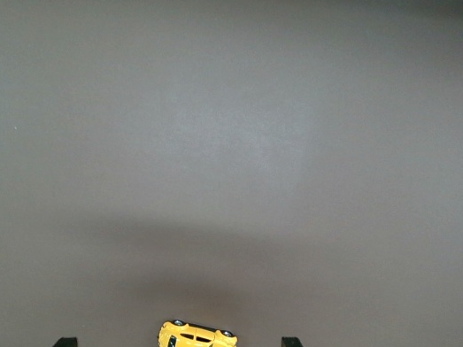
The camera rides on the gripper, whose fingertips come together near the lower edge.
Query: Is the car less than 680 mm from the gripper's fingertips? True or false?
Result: True.
